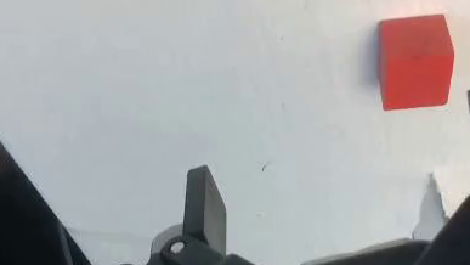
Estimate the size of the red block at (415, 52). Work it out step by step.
Real span: about 6.8 cm
Endpoints: (412, 17), (420, 106)
Span in the image = sqrt((420 - 412)^2 + (106 - 17)^2) = 89 px
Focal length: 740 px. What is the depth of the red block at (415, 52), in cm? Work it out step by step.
Distance from the camera = focal length * real span / span in the image = 740 * 6.8 / 89 = 56.5 cm
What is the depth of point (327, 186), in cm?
71.2
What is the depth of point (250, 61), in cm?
60.6
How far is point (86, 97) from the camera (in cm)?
64.2
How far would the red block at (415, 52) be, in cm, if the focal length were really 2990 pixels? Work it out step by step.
Distance from the camera = focal length * real span / span in the image = 2990 * 6.8 / 89 = 228.4 cm
